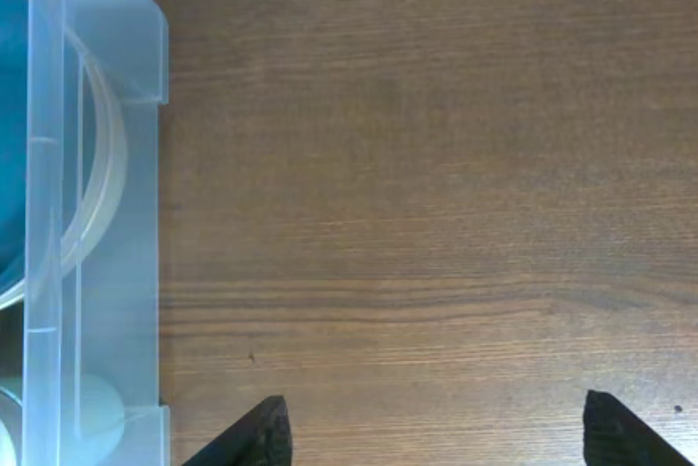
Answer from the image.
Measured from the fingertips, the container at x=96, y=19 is 11.2 inches away.
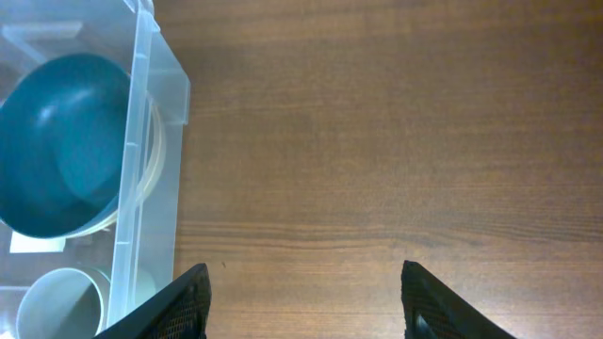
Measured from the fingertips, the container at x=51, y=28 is 15.5 inches away.
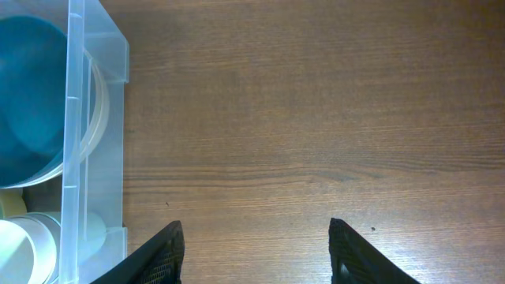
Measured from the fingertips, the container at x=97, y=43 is 11.7 inches away.
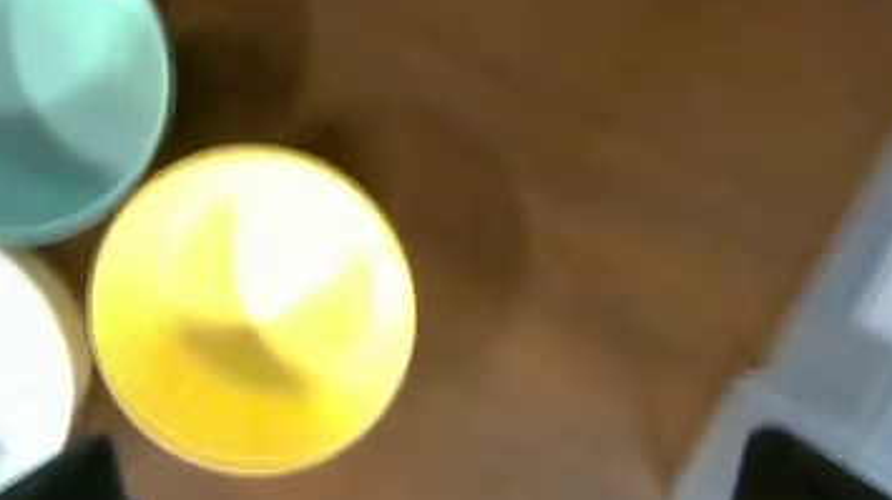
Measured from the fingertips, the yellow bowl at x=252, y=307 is 10.3 inches away.
